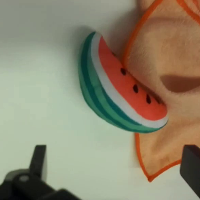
| the plush watermelon slice at (129, 89) overall length | 10.6 cm. |
| gripper opening for the plush watermelon slice at (129, 89) | 5.2 cm. |
| distance the crumpled orange cloth at (192, 115) to the plush watermelon slice at (129, 89) | 9.9 cm. |
